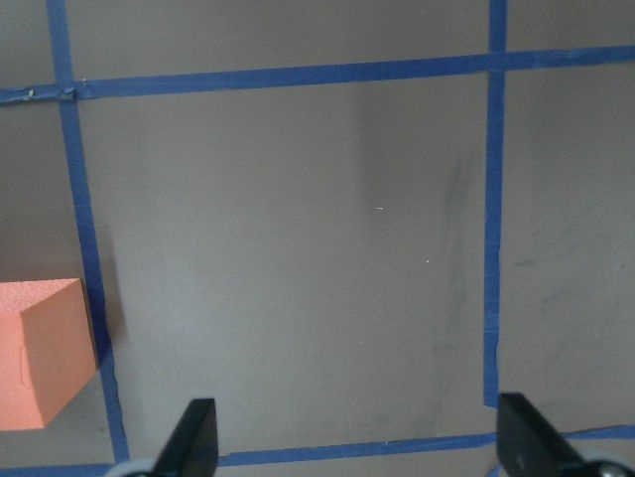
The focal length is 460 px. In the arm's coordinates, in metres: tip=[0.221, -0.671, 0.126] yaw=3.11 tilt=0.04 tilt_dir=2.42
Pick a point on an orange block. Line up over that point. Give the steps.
Orange block: pixel (47, 355)
Where the gripper would land: (334, 307)
Gap right in the image ≈ -0.156 m
Gap up in the image ≈ -0.011 m
Image right, in the arm's axes = (cos(yaw), sin(yaw)) = (cos(3.11), sin(3.11)) = (-1.000, 0.032)
Image up, in the arm's axes = (-sin(yaw), cos(yaw)) = (-0.032, -1.000)
Move = gap right * image right + gap up * image up = -0.156 * (-1.000, 0.032) + (-0.011) * (-0.032, -1.000) = (0.156, 0.006) m
New position = tip + move = (0.221, -0.671) + (0.156, 0.006) = (0.377, -0.665) m
Length of the move = sqrt(0.156^2 + 0.006^2) = 0.156 m
Lined up before the move (within 0.02 m)? 0.156 >= 0.02, so no
